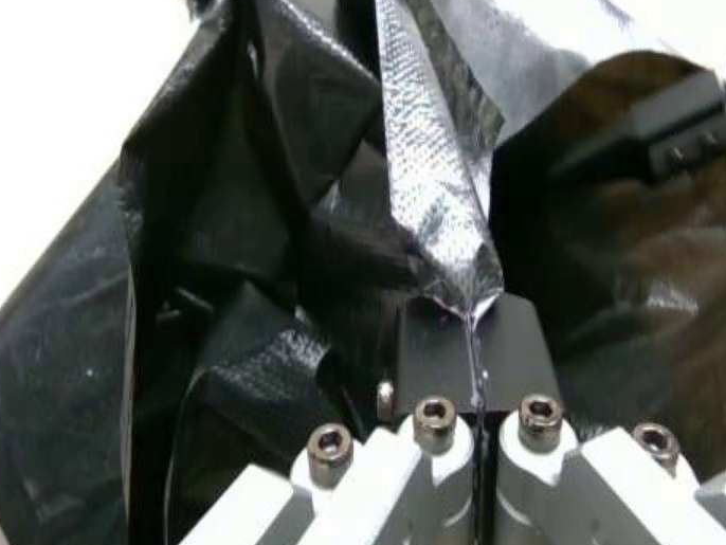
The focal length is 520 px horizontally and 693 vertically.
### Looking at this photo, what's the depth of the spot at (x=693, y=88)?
About 7.0 inches from the camera.

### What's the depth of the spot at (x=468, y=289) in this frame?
It's roughly 5.1 inches from the lens.

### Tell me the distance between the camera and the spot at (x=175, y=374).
About 8.1 inches.

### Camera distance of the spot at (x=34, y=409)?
7.8 inches, roughly.

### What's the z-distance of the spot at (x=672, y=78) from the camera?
Close to 7.1 inches.

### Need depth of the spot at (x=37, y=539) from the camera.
7.5 inches.

